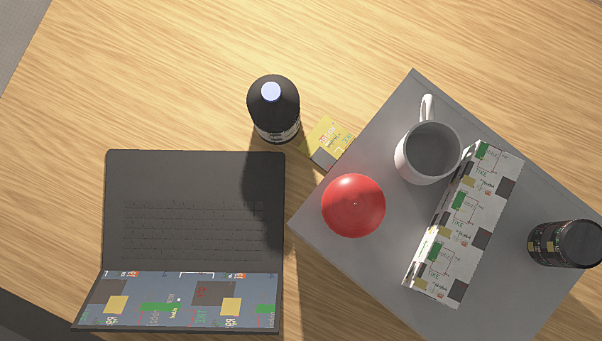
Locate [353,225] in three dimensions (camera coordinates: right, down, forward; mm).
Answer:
(60, 63, 931)

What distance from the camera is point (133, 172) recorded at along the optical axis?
1.546 meters

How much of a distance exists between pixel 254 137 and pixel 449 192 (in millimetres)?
674

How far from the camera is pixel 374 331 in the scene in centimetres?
152.6

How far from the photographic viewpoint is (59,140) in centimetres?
156.5

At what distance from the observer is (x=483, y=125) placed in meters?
1.006

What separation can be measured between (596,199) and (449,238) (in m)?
0.758

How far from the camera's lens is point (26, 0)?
254.2 centimetres

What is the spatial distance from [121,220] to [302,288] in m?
0.364

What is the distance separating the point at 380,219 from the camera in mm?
944

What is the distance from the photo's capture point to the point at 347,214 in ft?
3.045

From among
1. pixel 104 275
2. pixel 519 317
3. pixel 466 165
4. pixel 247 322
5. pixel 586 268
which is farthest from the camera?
pixel 104 275

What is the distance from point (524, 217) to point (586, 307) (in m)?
0.626

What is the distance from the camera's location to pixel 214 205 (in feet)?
5.048

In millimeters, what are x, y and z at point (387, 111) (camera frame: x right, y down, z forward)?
(107, -73, 1009)

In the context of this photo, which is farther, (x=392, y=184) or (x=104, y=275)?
(x=104, y=275)

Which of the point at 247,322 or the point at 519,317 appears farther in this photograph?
the point at 247,322
